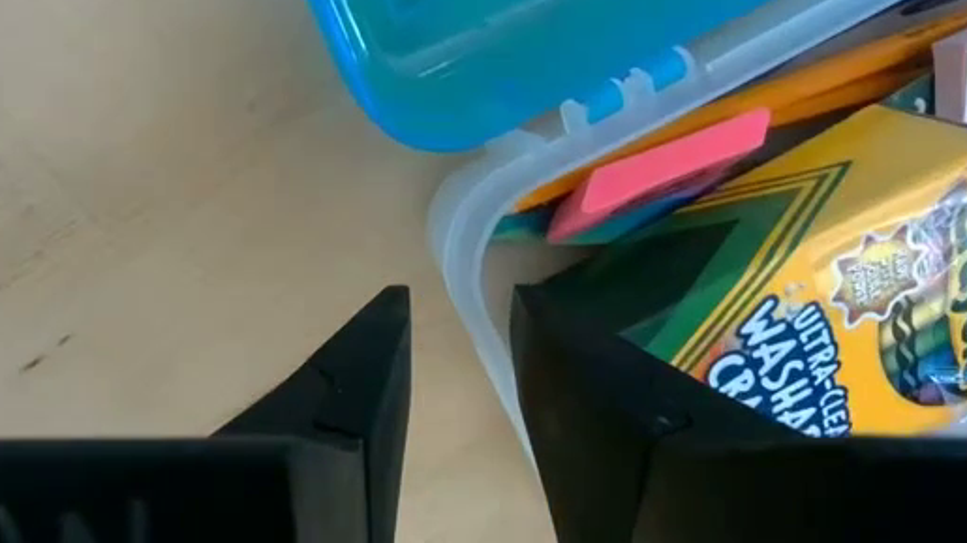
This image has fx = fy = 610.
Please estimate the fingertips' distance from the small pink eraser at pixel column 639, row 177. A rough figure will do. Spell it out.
Five centimetres.
